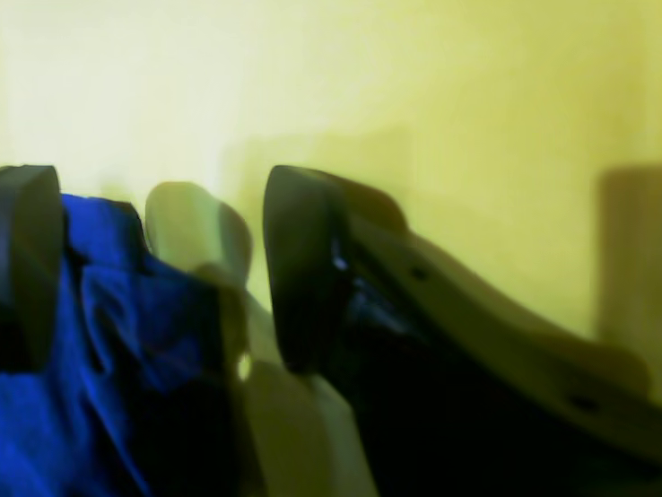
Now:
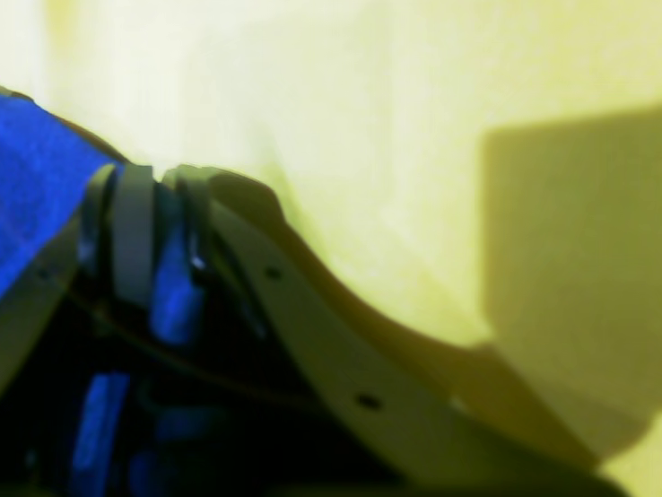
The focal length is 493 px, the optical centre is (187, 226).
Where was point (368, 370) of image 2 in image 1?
on the gripper
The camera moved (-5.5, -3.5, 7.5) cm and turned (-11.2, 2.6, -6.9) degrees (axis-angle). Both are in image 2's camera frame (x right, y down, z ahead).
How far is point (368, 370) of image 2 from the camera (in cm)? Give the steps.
Match in image 1: it moves with the camera, so can't triangulate
Depth ≈ 6.9 cm
